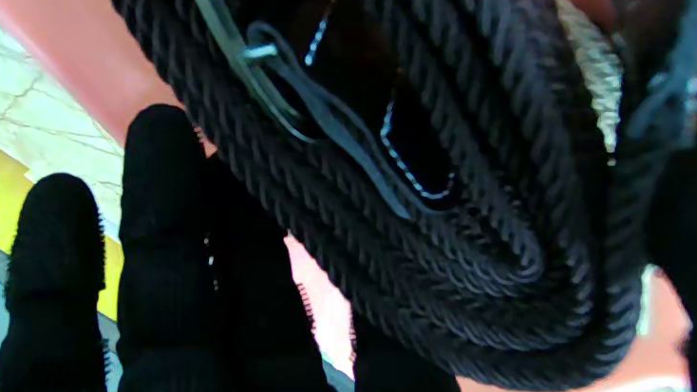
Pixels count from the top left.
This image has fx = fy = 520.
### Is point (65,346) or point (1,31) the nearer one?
Point (65,346)

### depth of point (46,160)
Around 33.1 centimeters

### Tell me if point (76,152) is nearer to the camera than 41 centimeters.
Yes

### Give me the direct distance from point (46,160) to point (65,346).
Around 29.8 centimeters

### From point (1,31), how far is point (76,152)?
Around 9.0 centimeters

